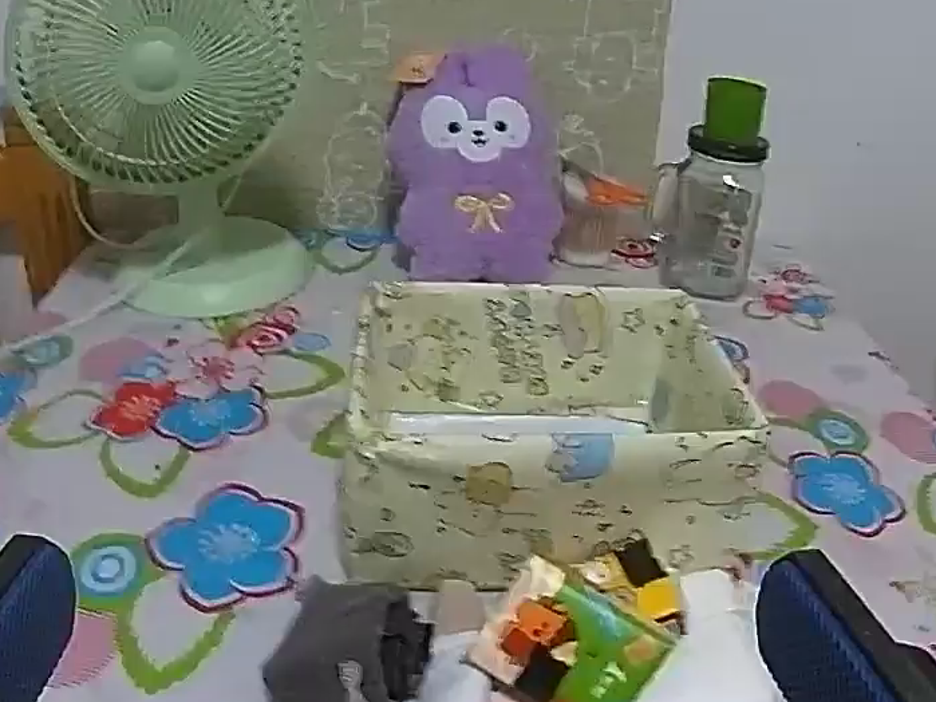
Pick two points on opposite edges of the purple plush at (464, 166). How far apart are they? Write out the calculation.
Real span ≈ 13.7 cm
Edge pixels: (395, 172), (554, 159)
Apparent span = √((554 - 395)² + (172 - 159)²) = 160 px
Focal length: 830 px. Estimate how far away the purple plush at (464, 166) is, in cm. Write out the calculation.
Depth = focal length × real span / apparent span = 830 × 13.7 / 160 = 71.1 cm
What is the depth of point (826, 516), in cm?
44.4
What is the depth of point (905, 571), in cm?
39.6
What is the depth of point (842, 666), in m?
0.08
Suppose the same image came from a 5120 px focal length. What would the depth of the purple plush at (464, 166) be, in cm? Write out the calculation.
Depth = focal length × real span / apparent span = 5120 × 13.7 / 160 = 438.4 cm
